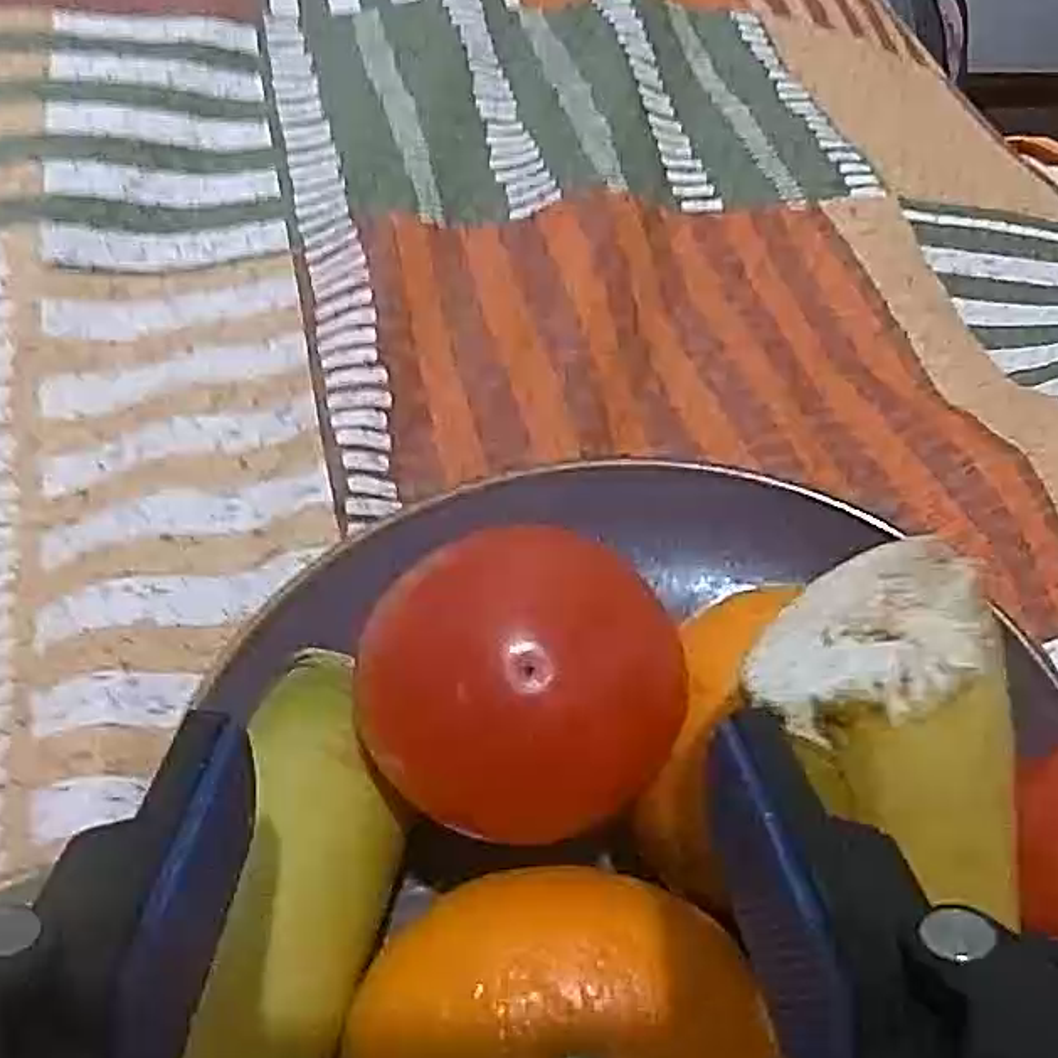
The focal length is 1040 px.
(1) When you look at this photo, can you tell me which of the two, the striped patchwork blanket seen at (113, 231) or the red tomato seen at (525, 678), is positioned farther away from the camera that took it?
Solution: The farther one is the striped patchwork blanket.
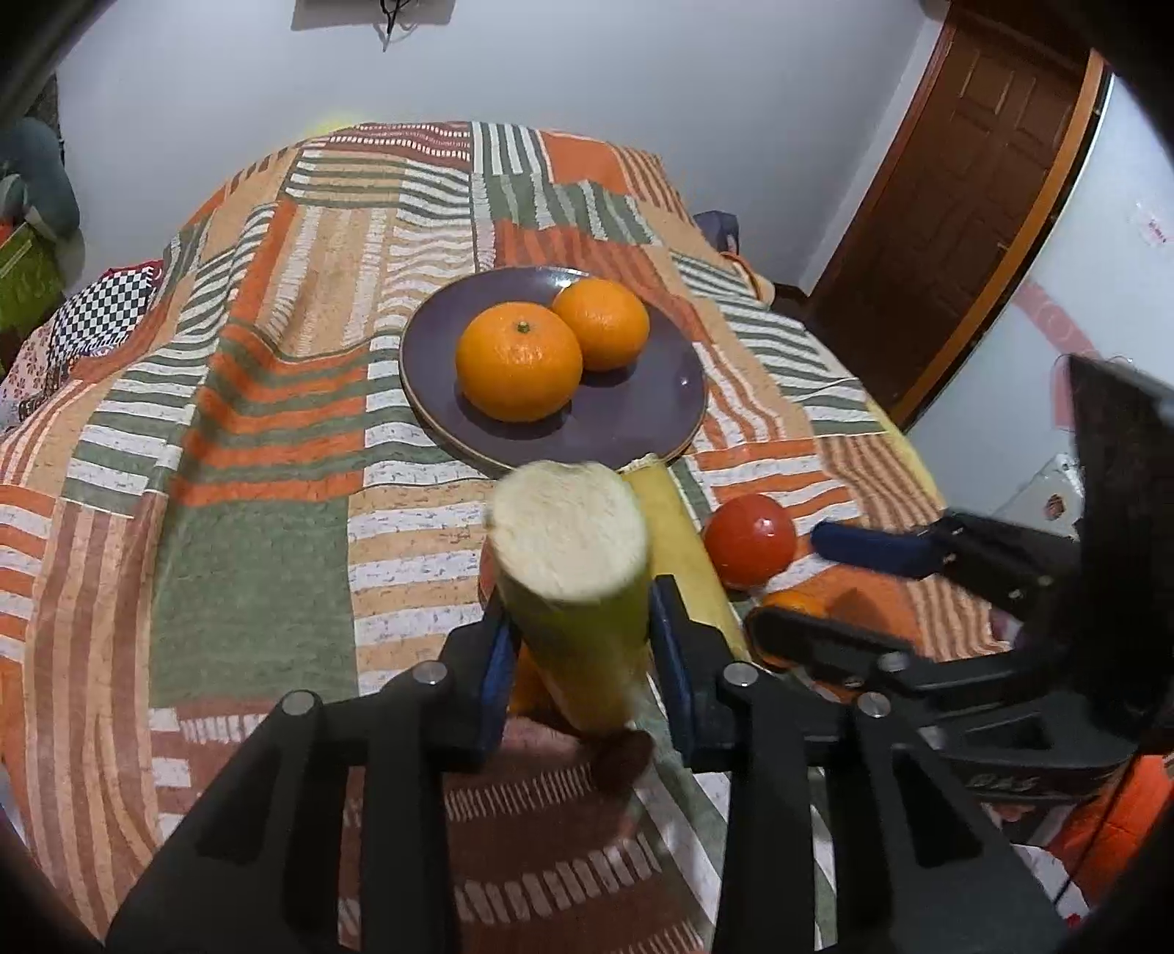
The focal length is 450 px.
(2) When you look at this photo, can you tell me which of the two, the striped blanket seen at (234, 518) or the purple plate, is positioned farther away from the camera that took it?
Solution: The farther one is the purple plate.
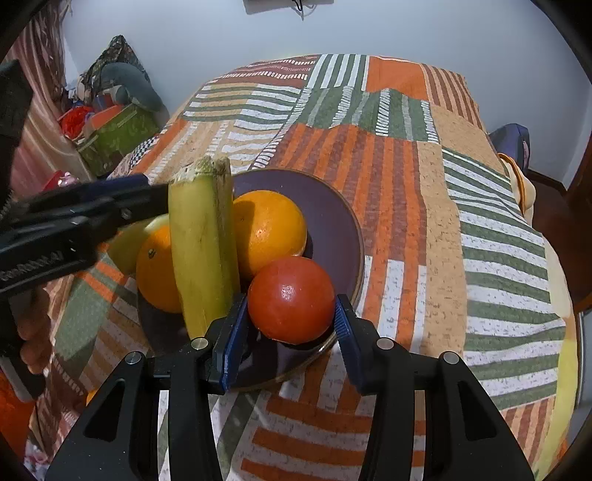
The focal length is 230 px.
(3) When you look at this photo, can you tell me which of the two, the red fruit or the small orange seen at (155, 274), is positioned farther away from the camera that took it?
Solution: The farther one is the small orange.
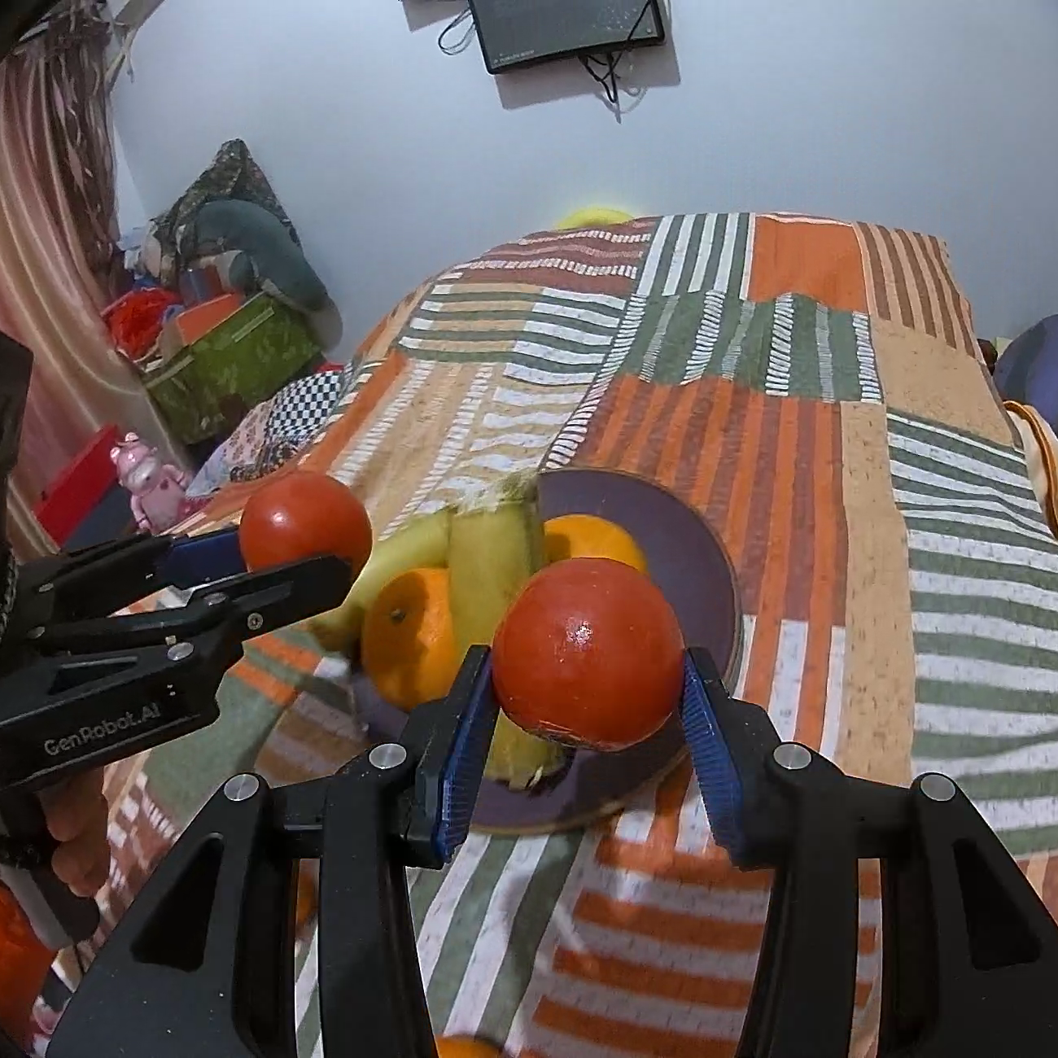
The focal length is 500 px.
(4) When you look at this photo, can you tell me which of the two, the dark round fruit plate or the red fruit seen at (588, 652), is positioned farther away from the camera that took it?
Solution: The farther one is the dark round fruit plate.
